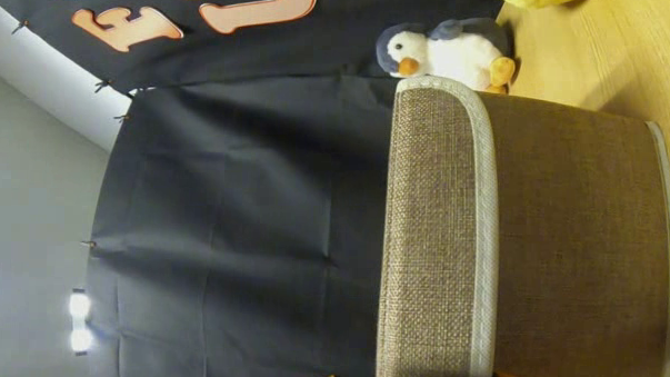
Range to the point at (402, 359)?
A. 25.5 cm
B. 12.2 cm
B

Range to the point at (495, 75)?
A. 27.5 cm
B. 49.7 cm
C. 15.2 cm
B

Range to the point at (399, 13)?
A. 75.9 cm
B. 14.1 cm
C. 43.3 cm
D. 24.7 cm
A

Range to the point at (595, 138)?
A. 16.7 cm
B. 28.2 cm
A

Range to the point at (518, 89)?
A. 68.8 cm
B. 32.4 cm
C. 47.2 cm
C

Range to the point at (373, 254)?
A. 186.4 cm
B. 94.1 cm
B

